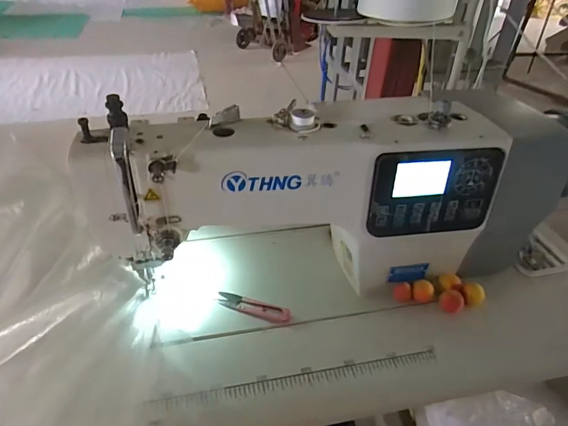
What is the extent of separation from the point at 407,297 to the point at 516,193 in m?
0.203

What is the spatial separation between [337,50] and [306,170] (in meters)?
1.646

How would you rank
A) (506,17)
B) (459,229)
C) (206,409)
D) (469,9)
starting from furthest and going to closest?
(506,17)
(469,9)
(459,229)
(206,409)

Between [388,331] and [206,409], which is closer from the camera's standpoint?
[206,409]

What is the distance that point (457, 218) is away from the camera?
477 mm

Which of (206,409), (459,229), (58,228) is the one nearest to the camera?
(206,409)

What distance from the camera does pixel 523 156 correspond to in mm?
544

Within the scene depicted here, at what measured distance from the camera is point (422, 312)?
54.0cm

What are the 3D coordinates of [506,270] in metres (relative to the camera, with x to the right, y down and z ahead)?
(0.320, 0.083, 0.594)

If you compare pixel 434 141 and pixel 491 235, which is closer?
pixel 434 141

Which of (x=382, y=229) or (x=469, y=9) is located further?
(x=469, y=9)

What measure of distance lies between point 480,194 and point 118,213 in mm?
394

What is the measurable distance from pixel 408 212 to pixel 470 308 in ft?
0.576

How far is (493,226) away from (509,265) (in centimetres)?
6.2

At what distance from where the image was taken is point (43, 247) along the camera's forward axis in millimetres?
553

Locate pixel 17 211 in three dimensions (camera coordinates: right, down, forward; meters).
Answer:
(-0.367, -0.003, 0.556)

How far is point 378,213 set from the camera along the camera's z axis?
1.494 ft

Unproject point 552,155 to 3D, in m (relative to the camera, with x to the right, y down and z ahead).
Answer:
(0.327, -0.070, 0.502)

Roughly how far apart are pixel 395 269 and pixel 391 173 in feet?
0.510

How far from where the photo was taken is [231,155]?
0.404 metres

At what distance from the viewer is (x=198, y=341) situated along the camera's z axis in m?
0.466

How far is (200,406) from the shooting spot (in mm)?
428

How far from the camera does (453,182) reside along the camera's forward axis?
1.476 ft
